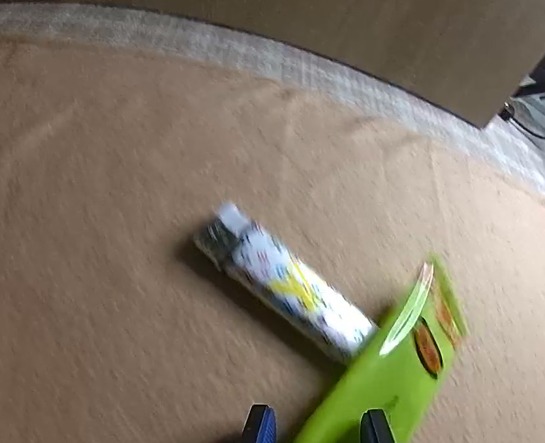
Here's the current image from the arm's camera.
Question: Determine whether the point at (355, 403) is located at a distance greater than 0.06 m from the camera. (Y/N)
Answer: Y.

Question: What's the distance from my viewpoint to the point at (433, 313)?
Answer: 0.151 m or so.

Question: Pick the nearer of the point at (488, 309) and the point at (104, 183).
Answer: That's the point at (104, 183).

Question: depth from camera for the point at (292, 349)
Answer: About 0.142 m.

Question: How far away does the point at (416, 287) sit from the point where this was shot?
Answer: Around 0.153 m.

Question: Quick check: how far is the point at (416, 287) from the point at (355, 403)?
Answer: Roughly 0.059 m in a straight line.

Question: Depth of the point at (356, 355) from the viewer?
Answer: Maybe 0.136 m.

